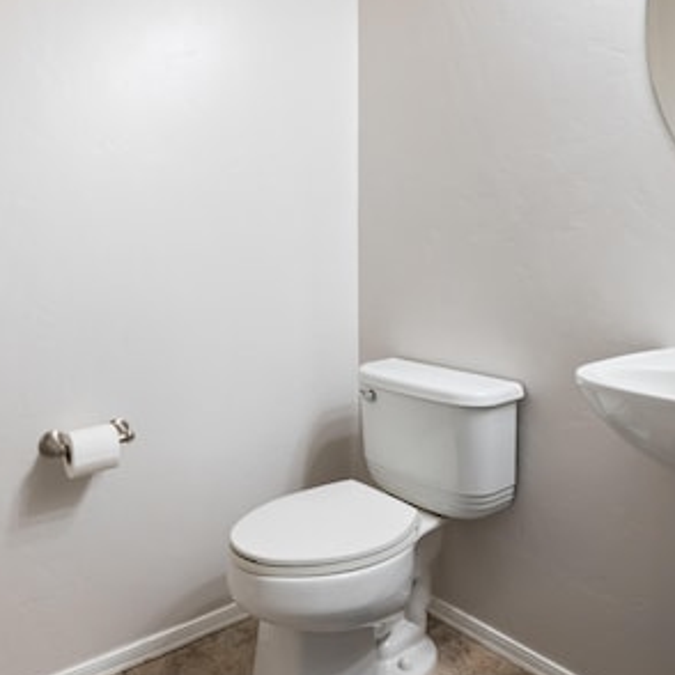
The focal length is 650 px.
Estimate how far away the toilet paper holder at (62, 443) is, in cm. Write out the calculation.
Edges: (38, 450), (135, 431)
Actual size ≈ 22.5 cm
Size in the image = √((135 − 38)² + (450 − 431)²) = 99 px
Distance from the camera = focal length × actual size / size in the image = 650 × 22.5 / 99 = 147.7 cm
